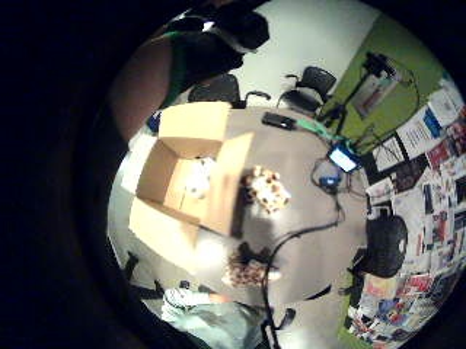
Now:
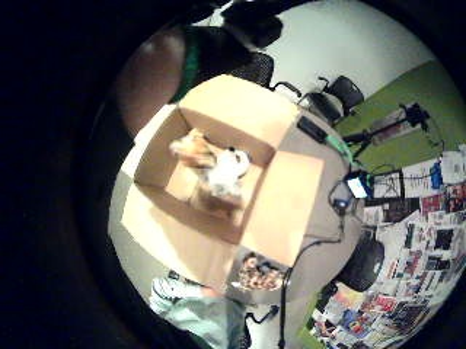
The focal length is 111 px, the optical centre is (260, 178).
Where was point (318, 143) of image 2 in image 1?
[288, 131]
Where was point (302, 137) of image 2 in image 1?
[269, 131]
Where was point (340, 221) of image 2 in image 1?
[334, 201]
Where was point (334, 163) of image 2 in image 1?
[311, 144]
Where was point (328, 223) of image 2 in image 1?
[320, 206]
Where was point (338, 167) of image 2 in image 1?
[317, 147]
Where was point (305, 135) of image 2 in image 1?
[273, 129]
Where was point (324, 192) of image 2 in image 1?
[304, 174]
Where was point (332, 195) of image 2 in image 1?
[315, 175]
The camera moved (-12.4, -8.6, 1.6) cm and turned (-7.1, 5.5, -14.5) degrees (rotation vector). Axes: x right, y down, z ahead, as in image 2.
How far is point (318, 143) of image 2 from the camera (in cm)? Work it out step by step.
In image 1: (288, 131)
Lens distortion: too large to triangulate
Depth by eye ≈ 46.5 cm
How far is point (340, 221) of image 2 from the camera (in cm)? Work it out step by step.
In image 1: (334, 201)
Lens distortion: too large to triangulate
Depth by eye ≈ 40.4 cm
